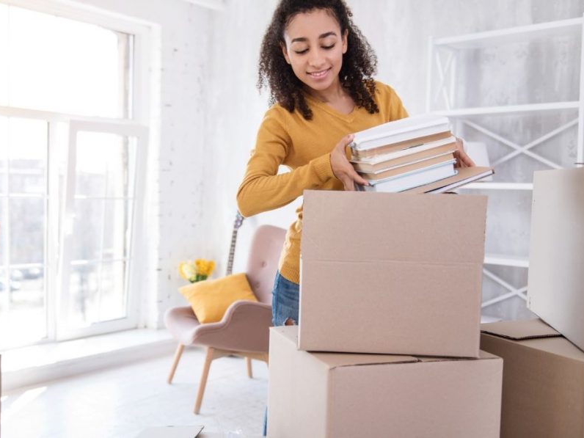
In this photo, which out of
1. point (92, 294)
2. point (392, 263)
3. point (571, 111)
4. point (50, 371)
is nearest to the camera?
point (392, 263)

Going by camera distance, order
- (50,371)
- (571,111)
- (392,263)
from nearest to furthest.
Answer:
(392,263), (571,111), (50,371)

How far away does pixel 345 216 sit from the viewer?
41.9 inches

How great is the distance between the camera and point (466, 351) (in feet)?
3.54

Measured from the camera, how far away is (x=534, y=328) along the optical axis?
1.31 metres

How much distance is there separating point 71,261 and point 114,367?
0.75 m

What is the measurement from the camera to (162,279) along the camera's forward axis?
171 inches

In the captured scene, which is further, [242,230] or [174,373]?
[242,230]

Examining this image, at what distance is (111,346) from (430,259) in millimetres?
3231

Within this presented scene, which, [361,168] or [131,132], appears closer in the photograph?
[361,168]

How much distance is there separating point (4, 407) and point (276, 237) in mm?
1754

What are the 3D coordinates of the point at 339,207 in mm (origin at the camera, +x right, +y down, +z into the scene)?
(82, -19, 1062)

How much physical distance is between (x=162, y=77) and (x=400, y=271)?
3.54 m

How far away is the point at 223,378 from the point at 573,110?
2.38 meters

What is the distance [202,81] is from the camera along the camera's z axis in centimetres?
454

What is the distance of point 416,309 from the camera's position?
1078 mm

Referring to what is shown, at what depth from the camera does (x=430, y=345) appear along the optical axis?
1.08m

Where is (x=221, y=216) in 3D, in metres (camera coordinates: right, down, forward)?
(-0.52, -0.02, 4.52)

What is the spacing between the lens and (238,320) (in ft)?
10.4

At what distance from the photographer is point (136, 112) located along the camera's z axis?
4302 millimetres

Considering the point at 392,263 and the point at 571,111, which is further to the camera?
the point at 571,111

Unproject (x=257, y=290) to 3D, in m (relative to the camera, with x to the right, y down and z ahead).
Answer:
(-0.21, 0.44, 3.71)

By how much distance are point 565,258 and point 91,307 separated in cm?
352
